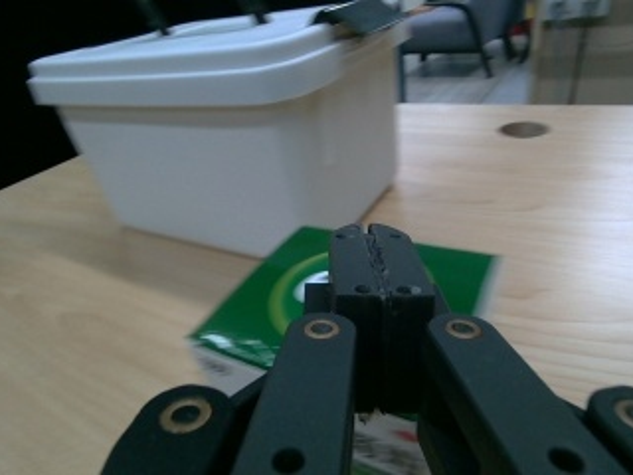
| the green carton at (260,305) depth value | 15.3 cm. |
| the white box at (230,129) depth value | 24.2 cm. |
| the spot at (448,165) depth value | 39.6 cm. |
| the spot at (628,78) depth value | 124.8 cm. |
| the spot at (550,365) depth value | 19.7 cm. |
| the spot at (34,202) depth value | 48.1 cm. |
